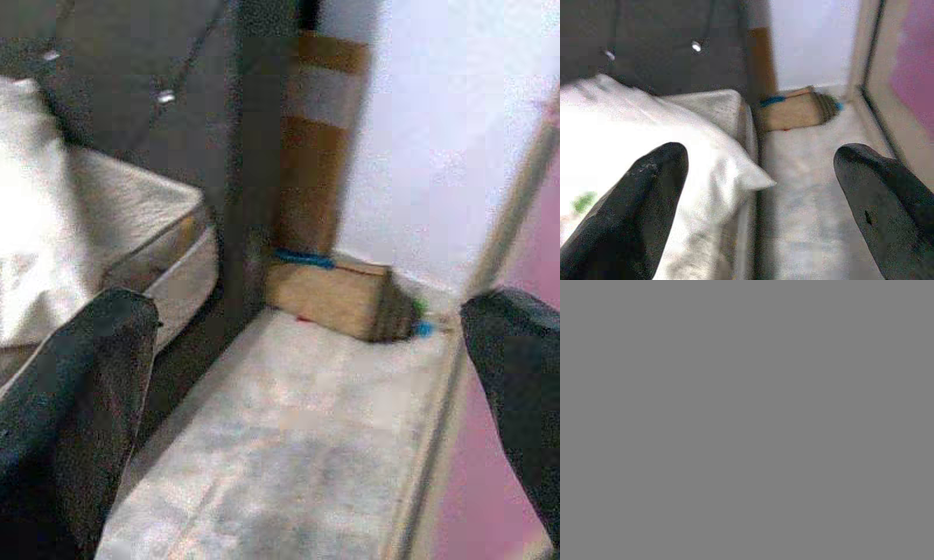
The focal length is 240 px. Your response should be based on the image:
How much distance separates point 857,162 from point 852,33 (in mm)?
1152

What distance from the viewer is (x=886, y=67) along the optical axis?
871 millimetres

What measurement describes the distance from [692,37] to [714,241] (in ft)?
1.75

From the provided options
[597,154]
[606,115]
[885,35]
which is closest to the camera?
[597,154]

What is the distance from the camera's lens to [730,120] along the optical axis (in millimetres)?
679

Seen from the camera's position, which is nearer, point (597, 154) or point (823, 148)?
point (597, 154)

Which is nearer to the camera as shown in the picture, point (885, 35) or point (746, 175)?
point (746, 175)

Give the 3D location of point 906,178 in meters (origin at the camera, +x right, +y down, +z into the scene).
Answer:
(0.045, 0.011, 0.067)

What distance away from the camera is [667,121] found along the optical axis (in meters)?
0.46

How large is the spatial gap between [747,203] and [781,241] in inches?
13.70

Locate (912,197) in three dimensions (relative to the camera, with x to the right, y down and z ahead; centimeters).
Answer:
(4.2, 1.5, 6.1)

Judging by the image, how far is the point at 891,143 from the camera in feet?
2.89

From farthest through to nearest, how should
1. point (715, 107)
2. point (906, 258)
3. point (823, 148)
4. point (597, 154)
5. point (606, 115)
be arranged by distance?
1. point (823, 148)
2. point (715, 107)
3. point (606, 115)
4. point (597, 154)
5. point (906, 258)

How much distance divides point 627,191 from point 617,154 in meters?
0.40

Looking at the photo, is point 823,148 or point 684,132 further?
point 823,148

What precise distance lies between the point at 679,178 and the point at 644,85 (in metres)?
0.80

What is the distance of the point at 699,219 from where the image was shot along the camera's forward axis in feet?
1.36

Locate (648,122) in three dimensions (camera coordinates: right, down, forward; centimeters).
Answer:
(-19.3, -3.4, 45.9)

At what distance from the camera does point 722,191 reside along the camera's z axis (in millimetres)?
446

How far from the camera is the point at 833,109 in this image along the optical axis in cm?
118.6

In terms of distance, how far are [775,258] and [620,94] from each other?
688 millimetres

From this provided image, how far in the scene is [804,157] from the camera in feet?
3.47

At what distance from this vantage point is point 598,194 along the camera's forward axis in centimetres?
37.5
